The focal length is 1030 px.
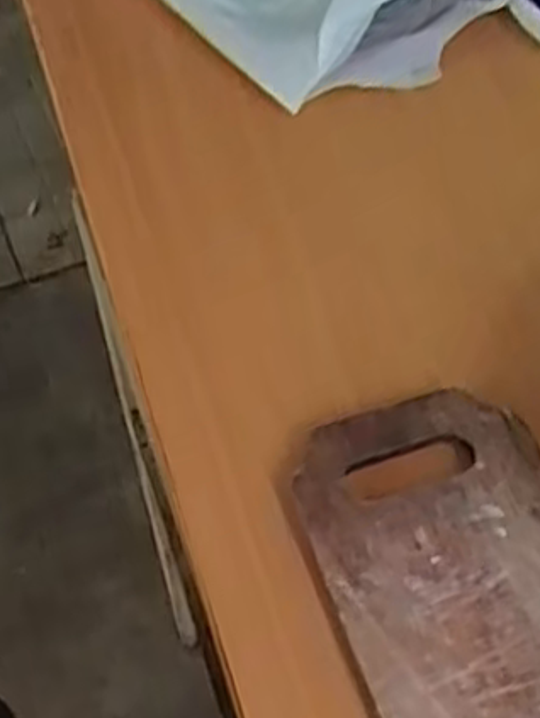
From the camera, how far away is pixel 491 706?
1.561 ft

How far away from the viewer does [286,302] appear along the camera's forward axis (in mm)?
768

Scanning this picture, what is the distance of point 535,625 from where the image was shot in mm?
498

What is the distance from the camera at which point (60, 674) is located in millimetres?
1438

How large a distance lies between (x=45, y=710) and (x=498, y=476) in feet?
3.219

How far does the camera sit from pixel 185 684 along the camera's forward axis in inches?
51.11

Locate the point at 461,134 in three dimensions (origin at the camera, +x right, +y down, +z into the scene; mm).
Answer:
(129, -151, 727)

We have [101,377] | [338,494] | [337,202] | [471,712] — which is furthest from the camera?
[101,377]

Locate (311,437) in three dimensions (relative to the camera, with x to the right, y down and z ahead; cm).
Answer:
(2.2, 4.3, 56.5)

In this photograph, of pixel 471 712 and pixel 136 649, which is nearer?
pixel 471 712

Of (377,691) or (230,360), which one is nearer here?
(377,691)

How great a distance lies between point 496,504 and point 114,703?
91.5cm

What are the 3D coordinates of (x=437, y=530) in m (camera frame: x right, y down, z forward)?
(0.085, 0.088, 0.530)

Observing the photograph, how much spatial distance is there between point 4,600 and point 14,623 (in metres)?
0.043

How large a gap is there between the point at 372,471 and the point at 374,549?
50 millimetres

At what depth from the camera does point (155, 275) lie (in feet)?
2.514

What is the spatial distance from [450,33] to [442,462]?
1.256 feet

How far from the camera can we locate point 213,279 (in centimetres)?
76.9

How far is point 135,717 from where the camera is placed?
130.1 centimetres

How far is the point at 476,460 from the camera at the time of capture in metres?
0.555

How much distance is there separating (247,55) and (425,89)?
13.1cm

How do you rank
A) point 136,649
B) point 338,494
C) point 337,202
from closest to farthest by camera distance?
point 338,494 < point 337,202 < point 136,649

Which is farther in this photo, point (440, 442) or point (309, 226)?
point (309, 226)
